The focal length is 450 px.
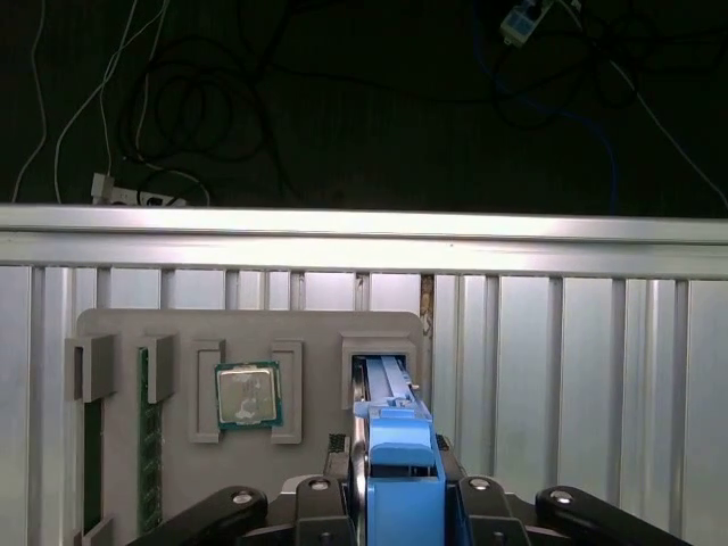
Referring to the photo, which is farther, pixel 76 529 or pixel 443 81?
pixel 443 81

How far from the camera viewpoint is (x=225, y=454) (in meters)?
0.267

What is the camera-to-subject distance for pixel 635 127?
111.1 cm

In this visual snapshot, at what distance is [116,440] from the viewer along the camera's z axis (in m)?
0.266

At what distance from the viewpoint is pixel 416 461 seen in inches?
4.59

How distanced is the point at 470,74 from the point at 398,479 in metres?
1.157

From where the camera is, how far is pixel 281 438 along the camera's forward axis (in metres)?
0.257

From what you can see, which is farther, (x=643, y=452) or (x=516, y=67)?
(x=516, y=67)

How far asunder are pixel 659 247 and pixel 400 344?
17.5 centimetres

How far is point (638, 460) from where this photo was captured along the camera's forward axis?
0.912 feet

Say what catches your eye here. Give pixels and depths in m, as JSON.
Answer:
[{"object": "processor", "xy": [248, 397], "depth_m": 0.255}, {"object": "disk", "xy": [402, 455], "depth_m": 0.116}, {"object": "grey fixture tray", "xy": [308, 330], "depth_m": 0.267}]

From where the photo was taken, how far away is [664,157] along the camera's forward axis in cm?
111.4

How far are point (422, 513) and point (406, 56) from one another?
1.156 metres

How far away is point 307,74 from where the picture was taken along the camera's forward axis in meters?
1.093

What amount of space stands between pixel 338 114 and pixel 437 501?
3.568 feet

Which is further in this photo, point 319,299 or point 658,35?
point 658,35

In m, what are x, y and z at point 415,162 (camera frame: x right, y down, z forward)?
(0.127, -0.286, 1.101)

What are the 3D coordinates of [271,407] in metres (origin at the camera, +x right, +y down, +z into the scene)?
(-0.053, 0.073, 0.255)
